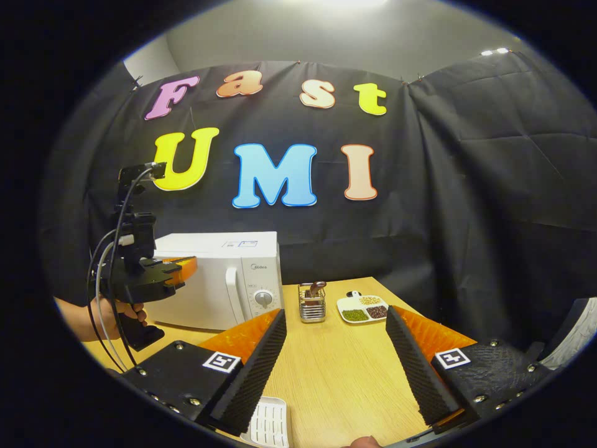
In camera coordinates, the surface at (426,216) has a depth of 34 inches.
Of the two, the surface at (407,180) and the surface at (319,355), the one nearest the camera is the surface at (319,355).
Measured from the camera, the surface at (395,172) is 35 inches away.
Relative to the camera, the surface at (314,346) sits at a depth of 15 inches.
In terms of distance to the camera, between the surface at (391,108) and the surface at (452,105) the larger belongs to the surface at (391,108).
